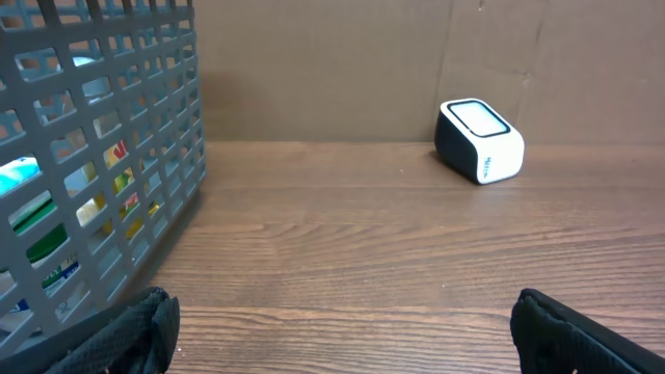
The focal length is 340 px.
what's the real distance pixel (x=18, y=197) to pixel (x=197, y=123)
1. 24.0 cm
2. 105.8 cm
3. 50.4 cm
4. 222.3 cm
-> 1. 24.0 cm
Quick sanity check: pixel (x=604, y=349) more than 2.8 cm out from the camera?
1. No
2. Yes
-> 2. Yes
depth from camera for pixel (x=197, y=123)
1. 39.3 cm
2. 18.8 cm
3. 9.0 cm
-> 1. 39.3 cm
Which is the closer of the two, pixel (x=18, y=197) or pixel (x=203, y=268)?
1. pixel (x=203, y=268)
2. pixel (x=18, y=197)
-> 2. pixel (x=18, y=197)
